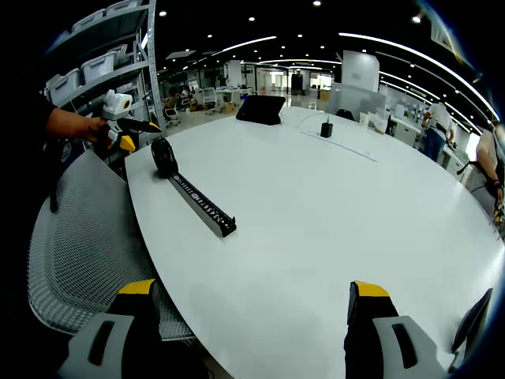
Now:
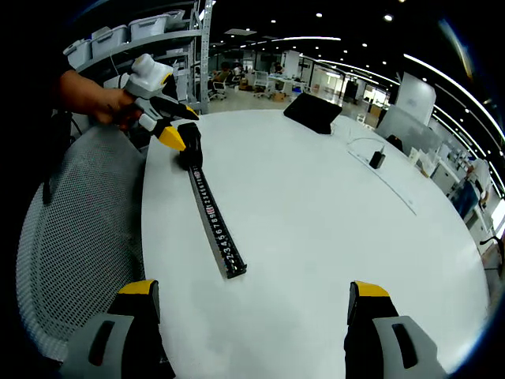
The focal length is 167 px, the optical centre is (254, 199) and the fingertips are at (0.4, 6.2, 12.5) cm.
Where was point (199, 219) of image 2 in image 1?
[189, 209]
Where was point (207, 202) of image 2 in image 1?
[190, 192]
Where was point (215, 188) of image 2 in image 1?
[195, 183]
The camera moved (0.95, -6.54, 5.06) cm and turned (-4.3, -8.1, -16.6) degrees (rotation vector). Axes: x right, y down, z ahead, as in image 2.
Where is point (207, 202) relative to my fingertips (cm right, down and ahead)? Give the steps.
Same point in image 1: (190, 192)
Lens distortion: small
Without the rotation = (190, 192) rotated by (4.3, 8.1, 16.6) degrees = (221, 166)
Disparity in y = 166 - 202 = -36 px
Pixels from centre = 166 - 199 = -33 px
Depth = (focal length * move down - pixels from centre * move ahead) / disparity = (167 * (-6.54) - (-33) * 5.06) / (-36) = (-1092.18 - (-166.98)) / (-36) = -925.2 / (-36) = 25.7 cm
Right of the camera ~ -7.4 cm
Down from the camera ~ 0.4 cm
Offset = (right, down, depth) - fingertips = (-7.4, 0.4, 25.7) - (0.4, 6.2, 12.5) = (-7.8, -5.8, 13.2) cm
If I closed now, would that point be between the fingertips? no
